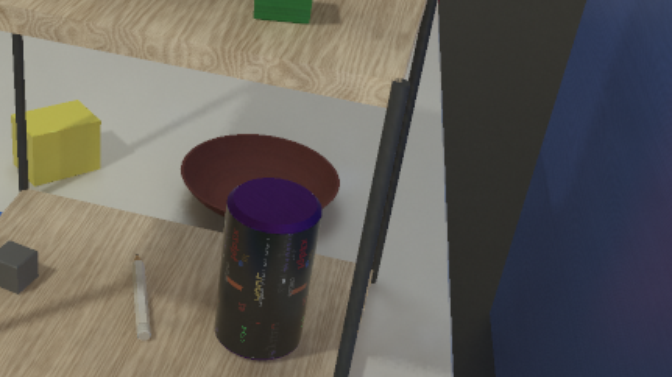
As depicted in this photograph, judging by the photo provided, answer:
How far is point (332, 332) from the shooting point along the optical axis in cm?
75.8

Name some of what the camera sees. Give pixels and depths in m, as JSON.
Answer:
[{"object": "cube", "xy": [13, 267], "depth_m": 0.725}]

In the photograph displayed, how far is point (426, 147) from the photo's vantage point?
106.1 cm

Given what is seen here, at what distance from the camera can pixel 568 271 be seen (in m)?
1.36

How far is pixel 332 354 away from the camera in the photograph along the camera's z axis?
2.418ft

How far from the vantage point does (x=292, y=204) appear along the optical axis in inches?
26.66

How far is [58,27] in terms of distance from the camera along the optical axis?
486mm
